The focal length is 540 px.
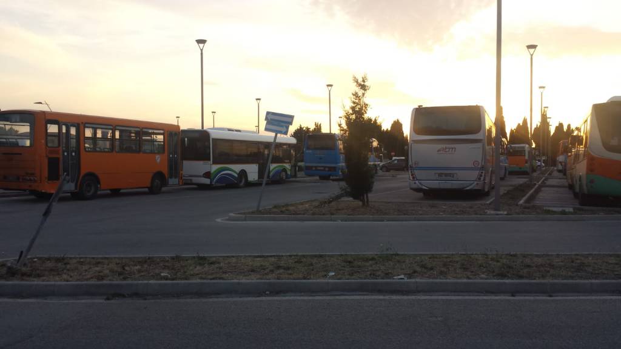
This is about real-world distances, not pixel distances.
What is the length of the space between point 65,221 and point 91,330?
32.4ft

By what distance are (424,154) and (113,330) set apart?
1673cm

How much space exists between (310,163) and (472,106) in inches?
745

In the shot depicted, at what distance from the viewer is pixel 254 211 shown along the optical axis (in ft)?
50.5

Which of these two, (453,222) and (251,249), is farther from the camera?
(453,222)

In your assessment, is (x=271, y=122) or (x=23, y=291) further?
(x=271, y=122)

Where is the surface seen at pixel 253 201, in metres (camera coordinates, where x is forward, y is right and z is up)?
(20.66, -2.21, -1.04)

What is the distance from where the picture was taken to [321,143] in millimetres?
37250

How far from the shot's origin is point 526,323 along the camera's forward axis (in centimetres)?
520

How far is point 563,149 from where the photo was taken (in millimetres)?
45031

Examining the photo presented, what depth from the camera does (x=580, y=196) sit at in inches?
709

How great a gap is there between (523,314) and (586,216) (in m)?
9.80

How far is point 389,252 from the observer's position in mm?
8812

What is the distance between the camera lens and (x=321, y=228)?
1240 centimetres

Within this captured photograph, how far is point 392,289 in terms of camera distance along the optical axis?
6402mm

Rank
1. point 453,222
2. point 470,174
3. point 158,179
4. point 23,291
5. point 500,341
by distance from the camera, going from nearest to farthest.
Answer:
1. point 500,341
2. point 23,291
3. point 453,222
4. point 470,174
5. point 158,179

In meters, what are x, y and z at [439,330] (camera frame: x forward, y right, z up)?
(4.99, 1.20, -1.45)

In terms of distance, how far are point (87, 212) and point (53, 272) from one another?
986 cm

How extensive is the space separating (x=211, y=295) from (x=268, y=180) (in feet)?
93.3

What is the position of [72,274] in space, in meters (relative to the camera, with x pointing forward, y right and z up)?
(6.95, -3.08, -1.29)

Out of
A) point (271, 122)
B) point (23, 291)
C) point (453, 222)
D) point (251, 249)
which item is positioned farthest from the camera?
point (271, 122)

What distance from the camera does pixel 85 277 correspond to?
6.77 m

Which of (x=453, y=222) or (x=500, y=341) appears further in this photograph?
(x=453, y=222)
